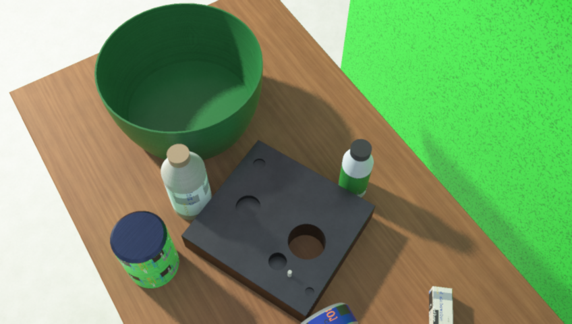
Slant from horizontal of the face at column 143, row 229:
0°
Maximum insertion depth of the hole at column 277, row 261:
1.6 centimeters
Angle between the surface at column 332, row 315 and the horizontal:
15°
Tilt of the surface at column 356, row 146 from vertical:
90°
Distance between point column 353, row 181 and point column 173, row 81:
37.8 centimeters
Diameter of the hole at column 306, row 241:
5.5 centimeters
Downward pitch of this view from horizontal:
60°
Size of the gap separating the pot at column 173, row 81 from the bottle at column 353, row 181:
15.8 centimeters
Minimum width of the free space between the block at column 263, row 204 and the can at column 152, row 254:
1.4 centimeters
